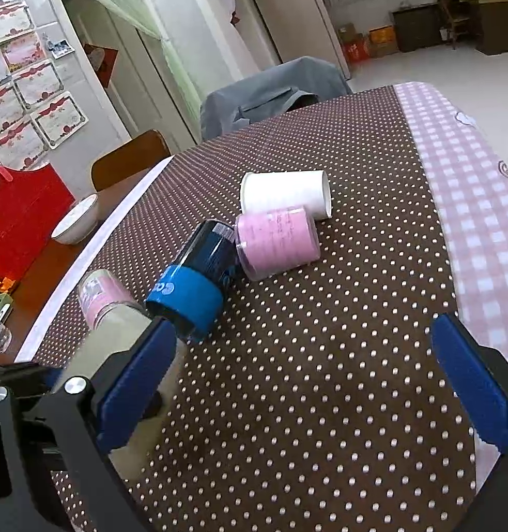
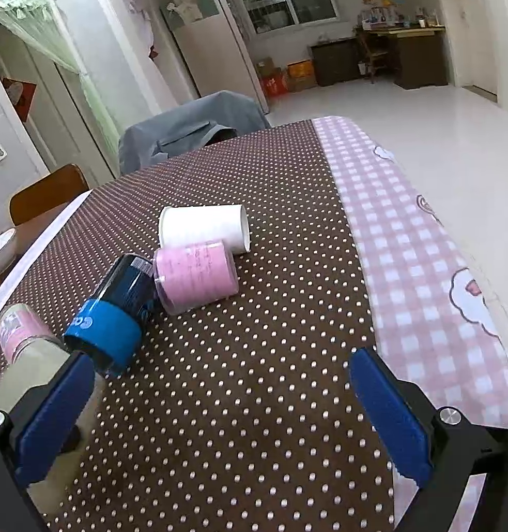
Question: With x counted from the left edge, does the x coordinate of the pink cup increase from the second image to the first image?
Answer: Yes

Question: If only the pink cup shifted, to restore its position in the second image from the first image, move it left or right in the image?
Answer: Left

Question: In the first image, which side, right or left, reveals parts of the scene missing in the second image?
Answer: Left

